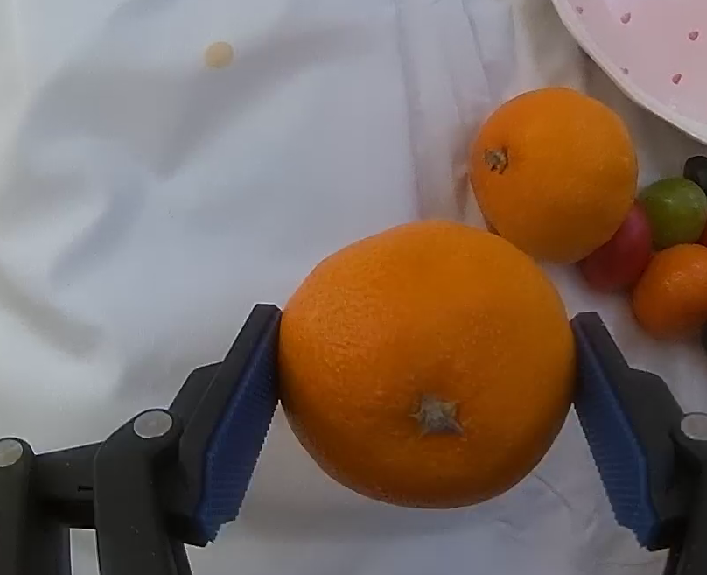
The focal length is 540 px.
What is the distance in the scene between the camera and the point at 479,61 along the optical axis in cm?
20.0

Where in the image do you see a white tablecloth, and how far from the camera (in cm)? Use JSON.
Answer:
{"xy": [212, 15], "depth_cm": 18.1}

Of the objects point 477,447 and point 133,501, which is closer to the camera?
point 133,501

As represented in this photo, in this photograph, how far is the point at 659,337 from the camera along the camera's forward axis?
196 mm

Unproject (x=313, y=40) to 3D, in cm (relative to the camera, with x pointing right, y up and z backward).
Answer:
(-1.7, 9.1, -18.6)

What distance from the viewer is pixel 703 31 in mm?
217

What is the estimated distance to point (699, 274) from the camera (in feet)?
0.588

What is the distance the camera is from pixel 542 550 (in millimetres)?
180

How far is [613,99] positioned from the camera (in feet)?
0.680

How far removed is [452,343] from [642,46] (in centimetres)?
21.4

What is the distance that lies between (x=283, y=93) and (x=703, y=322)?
188 mm

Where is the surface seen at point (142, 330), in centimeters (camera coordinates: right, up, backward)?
(-7.1, -1.7, -17.3)

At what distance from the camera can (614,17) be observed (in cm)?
21.5

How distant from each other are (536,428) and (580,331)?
2.4 cm

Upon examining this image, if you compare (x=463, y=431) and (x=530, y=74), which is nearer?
(x=463, y=431)

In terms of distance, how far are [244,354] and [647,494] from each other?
0.072 m

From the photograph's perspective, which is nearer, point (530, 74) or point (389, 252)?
point (389, 252)

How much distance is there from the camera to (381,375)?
9.3cm
